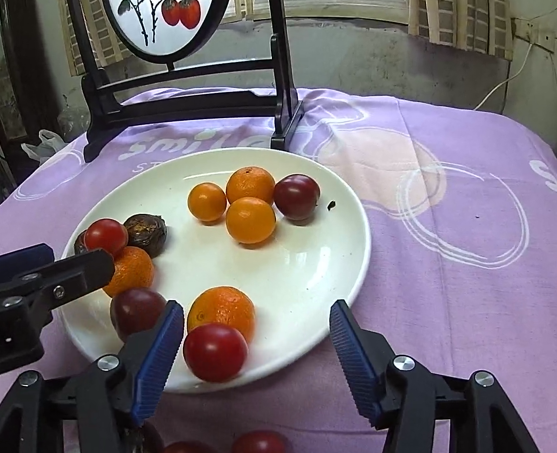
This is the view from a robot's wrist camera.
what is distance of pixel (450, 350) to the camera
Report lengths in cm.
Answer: Approx. 15.8 cm.
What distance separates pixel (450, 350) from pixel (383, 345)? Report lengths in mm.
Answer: Approx. 113 mm.
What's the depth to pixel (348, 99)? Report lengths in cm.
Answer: Approx. 44.5 cm.
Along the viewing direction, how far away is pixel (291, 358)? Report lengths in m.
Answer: Approx. 0.137 m.
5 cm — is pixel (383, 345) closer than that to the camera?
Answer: No.
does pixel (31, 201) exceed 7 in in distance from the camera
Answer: Yes.
